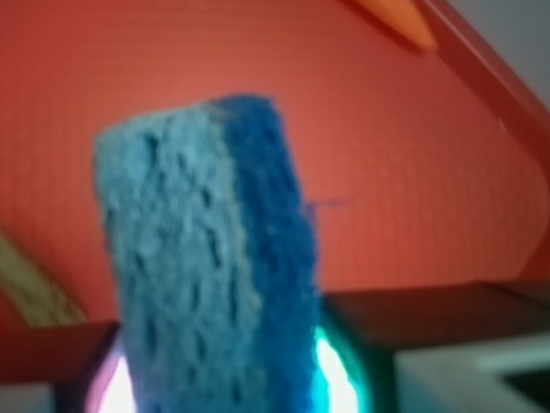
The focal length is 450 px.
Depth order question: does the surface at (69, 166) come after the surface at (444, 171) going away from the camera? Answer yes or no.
No
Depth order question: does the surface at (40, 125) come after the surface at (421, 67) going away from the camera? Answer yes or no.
No
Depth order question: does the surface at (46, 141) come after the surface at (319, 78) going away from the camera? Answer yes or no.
No
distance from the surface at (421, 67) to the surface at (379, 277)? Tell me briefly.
5.5 in
